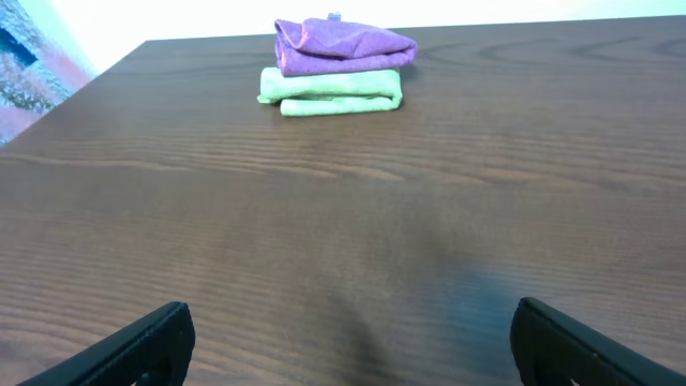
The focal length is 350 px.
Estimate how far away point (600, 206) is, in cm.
27.0
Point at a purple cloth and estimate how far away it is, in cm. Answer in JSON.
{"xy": [323, 46], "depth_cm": 36.6}
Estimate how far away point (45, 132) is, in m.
0.461
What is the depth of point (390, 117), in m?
0.388
